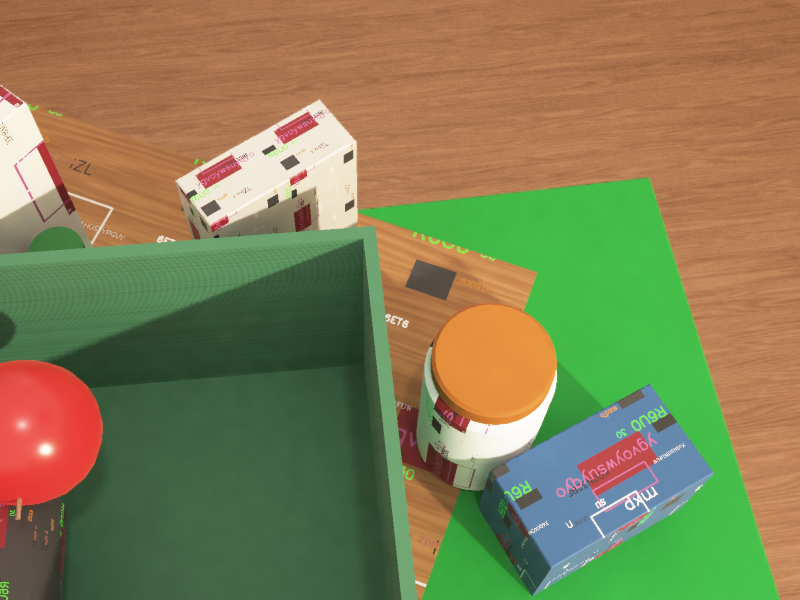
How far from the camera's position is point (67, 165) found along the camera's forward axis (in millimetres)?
772

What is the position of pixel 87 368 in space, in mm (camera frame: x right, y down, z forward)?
(-199, 44, 661)

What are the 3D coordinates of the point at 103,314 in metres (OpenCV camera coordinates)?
(-0.171, 0.008, 0.599)

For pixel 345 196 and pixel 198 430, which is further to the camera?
pixel 198 430

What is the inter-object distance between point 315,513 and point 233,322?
0.13 m

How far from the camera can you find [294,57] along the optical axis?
201.3cm

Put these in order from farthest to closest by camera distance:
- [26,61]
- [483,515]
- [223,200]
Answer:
[26,61]
[483,515]
[223,200]

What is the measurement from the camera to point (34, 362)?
0.53m

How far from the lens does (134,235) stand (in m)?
0.75

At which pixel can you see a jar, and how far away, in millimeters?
(483, 392), 559 millimeters

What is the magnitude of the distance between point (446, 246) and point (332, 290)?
167 millimetres

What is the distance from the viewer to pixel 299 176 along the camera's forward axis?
22.44 inches

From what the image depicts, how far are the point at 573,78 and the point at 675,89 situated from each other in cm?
19.7

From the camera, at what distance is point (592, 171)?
1.91 meters

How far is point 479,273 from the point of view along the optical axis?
74.0cm

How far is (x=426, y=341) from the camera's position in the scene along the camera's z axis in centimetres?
71.5

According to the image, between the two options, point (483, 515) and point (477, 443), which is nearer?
point (477, 443)

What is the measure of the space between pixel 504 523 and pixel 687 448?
0.12m
